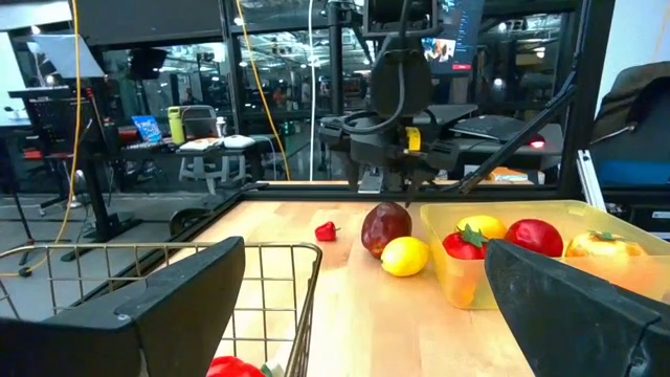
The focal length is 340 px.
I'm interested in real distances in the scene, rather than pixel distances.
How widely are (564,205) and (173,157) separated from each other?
6.581ft

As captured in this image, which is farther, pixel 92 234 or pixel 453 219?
pixel 92 234

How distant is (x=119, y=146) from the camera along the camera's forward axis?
2.054 meters

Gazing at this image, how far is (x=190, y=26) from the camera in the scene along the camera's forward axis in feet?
10.098

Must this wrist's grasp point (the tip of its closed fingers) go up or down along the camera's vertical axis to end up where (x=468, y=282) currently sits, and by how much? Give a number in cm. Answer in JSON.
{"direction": "down", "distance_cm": 8.0}

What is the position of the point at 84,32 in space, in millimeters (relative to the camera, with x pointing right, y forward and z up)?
(-2366, 3123, 1482)

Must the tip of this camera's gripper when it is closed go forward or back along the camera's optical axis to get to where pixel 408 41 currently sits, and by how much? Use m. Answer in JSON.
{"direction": "forward", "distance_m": 0.201}

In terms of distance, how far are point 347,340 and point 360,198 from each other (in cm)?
44.6

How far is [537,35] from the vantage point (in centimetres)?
287.3

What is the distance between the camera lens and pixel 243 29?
310.5cm

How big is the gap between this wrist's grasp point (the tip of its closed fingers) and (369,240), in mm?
394

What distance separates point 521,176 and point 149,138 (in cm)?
215.5

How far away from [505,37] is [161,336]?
348.3 cm

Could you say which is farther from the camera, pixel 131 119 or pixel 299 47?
pixel 299 47

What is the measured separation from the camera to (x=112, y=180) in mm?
3369

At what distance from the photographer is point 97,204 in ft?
7.983

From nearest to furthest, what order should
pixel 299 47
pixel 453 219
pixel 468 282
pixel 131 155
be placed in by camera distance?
1. pixel 468 282
2. pixel 453 219
3. pixel 131 155
4. pixel 299 47

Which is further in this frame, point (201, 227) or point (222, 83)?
point (222, 83)

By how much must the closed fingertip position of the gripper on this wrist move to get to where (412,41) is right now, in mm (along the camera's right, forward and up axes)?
(59, 201, 158)

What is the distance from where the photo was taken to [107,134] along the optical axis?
6.550 feet

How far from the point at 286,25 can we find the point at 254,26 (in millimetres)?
296

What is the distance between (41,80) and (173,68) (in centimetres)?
105.3

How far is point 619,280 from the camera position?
0.364 metres

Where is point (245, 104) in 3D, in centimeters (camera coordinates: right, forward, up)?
(-91.0, 332.4, 86.3)

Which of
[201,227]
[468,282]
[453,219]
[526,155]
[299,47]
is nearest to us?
[468,282]

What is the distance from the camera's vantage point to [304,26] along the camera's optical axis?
3110 mm

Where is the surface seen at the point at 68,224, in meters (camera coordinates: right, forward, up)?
(-2.225, 2.766, -0.269)
